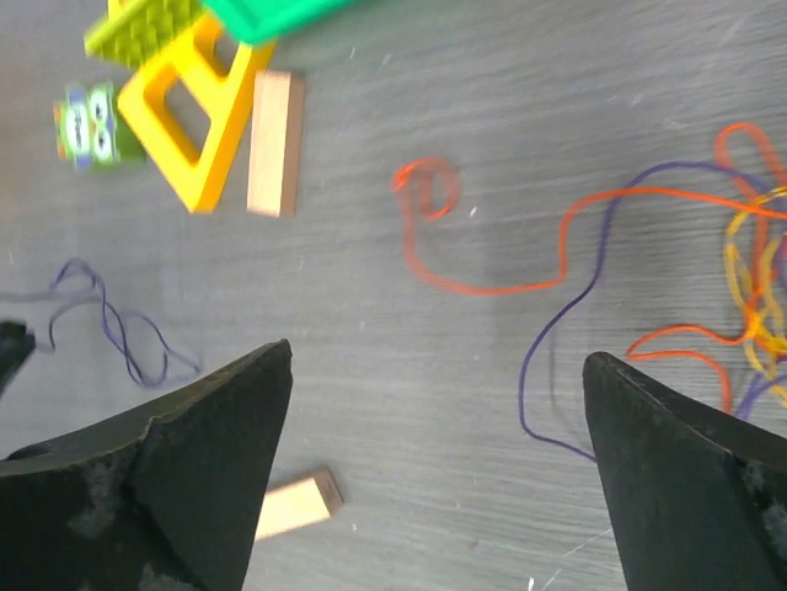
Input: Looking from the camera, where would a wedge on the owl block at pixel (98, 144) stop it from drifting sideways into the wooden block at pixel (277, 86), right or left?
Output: right
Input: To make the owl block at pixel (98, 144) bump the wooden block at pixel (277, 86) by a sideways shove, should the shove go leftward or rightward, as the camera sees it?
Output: rightward
